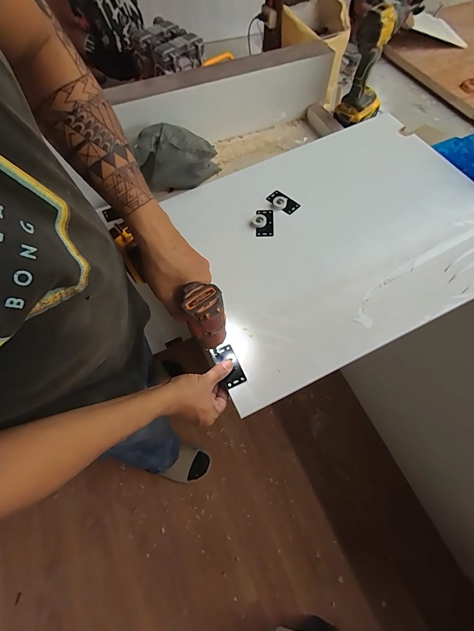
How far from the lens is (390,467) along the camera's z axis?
1.119 meters

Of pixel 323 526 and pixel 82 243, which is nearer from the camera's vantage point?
pixel 82 243

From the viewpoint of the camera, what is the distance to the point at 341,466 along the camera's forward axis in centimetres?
113.4

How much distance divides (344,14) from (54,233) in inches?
91.09

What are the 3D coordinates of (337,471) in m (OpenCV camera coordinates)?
(0.362, 0.565, 1.126)

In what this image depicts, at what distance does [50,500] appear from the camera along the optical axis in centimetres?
110.6

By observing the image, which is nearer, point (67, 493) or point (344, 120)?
point (344, 120)

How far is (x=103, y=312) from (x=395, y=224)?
2.013ft

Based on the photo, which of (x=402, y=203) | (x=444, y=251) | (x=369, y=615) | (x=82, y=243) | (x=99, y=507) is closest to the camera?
(x=82, y=243)

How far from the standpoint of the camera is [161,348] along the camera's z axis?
1.371m

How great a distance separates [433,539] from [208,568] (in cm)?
71.8

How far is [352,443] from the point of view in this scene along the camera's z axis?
1175 millimetres

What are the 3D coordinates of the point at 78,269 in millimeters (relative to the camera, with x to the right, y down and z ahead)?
(-152, -44, 298)

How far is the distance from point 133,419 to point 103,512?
92.9 centimetres

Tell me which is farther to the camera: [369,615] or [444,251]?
[369,615]

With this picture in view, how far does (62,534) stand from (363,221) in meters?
1.346

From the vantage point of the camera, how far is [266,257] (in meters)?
0.649

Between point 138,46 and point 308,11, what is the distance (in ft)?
3.249

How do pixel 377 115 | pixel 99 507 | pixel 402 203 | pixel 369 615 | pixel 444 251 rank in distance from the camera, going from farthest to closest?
pixel 99 507
pixel 369 615
pixel 377 115
pixel 402 203
pixel 444 251

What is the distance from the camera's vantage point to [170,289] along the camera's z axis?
16.82 inches

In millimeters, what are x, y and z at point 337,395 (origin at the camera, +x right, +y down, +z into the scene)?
(407, 324, 1266)

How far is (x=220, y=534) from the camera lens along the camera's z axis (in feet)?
3.451

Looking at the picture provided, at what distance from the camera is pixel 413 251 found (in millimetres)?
627
